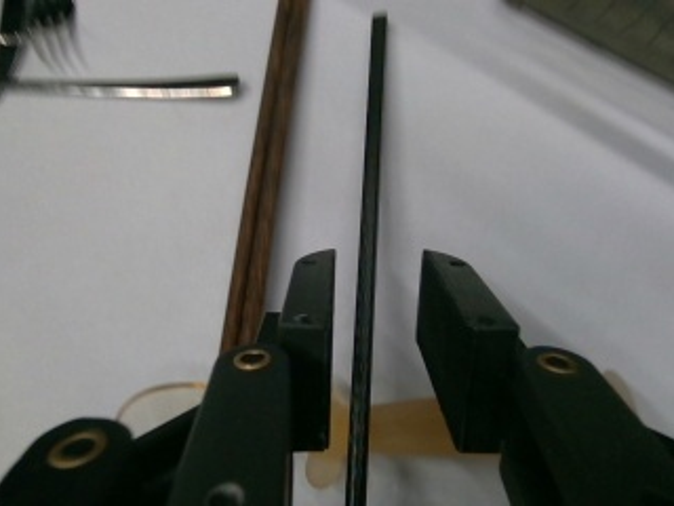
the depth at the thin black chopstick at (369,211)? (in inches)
6.0 inches

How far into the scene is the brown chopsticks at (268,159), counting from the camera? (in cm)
16.1 centimetres

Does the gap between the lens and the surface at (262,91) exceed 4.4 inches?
yes

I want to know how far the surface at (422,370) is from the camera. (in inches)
5.1 inches

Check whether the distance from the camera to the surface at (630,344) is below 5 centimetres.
no

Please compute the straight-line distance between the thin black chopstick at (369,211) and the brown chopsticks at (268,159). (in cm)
4.1 centimetres

